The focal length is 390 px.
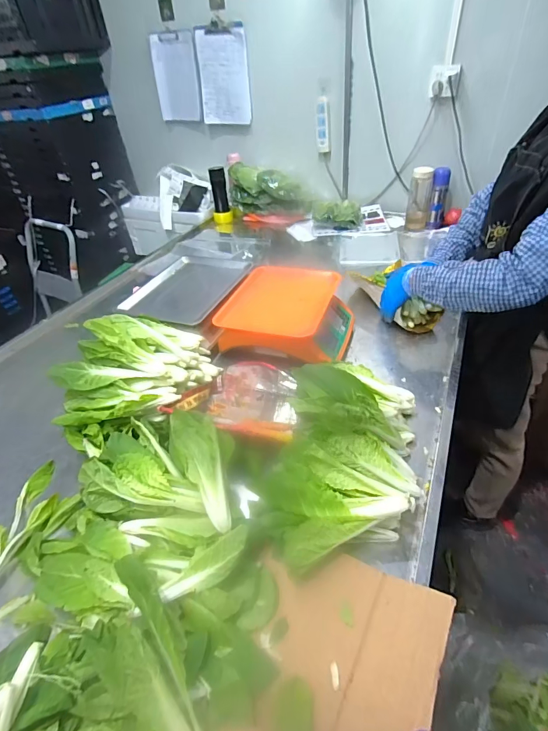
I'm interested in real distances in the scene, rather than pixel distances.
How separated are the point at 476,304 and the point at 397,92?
0.948 meters

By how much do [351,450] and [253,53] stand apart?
1.491 m

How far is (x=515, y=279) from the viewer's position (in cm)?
71.4

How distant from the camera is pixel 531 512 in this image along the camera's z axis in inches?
53.64

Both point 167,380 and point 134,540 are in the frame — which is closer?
point 134,540

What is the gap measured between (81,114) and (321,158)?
103.9 centimetres

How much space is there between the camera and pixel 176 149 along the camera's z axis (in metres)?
1.703

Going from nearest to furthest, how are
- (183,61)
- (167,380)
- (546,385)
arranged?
1. (167,380)
2. (546,385)
3. (183,61)

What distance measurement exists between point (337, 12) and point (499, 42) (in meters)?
0.496

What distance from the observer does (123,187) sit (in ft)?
6.234

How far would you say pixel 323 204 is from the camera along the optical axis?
1.489 m

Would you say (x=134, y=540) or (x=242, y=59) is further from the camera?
(x=242, y=59)

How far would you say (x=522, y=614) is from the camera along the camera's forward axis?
3.806 ft

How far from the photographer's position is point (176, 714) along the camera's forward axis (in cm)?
39.4

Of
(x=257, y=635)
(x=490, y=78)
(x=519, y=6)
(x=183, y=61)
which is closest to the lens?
(x=257, y=635)

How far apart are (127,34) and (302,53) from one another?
72.1 cm

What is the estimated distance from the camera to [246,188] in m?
1.522

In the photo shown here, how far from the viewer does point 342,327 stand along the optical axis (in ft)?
3.009

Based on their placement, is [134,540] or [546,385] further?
[546,385]

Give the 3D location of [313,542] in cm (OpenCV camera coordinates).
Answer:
(5.4, 24.0, 52.2)

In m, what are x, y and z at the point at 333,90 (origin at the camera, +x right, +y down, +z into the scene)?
(0.210, -0.967, 1.353)

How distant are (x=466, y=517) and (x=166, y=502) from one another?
1156 mm

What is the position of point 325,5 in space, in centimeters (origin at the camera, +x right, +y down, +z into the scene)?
(16.0, -113.3, 121.2)
